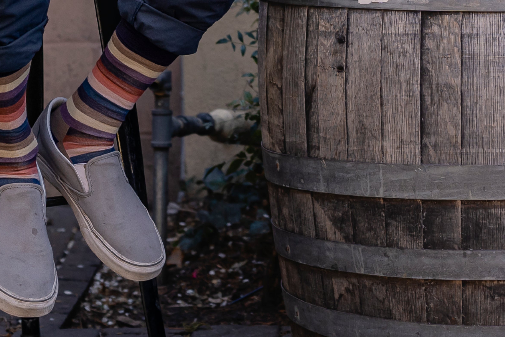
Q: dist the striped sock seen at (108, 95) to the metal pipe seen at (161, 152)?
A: From the striped sock seen at (108, 95) to the metal pipe seen at (161, 152) it is 0.63 m.
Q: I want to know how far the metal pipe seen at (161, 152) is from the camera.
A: The depth of the metal pipe seen at (161, 152) is 1.92 m.
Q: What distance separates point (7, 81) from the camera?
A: From the lens, point (7, 81) is about 1.22 m away.
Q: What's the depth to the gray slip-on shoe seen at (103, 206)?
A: The gray slip-on shoe seen at (103, 206) has a depth from the camera of 1.29 m.
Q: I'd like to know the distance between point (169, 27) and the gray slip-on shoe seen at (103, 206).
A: The real-world distance between point (169, 27) and the gray slip-on shoe seen at (103, 206) is approximately 0.26 m.
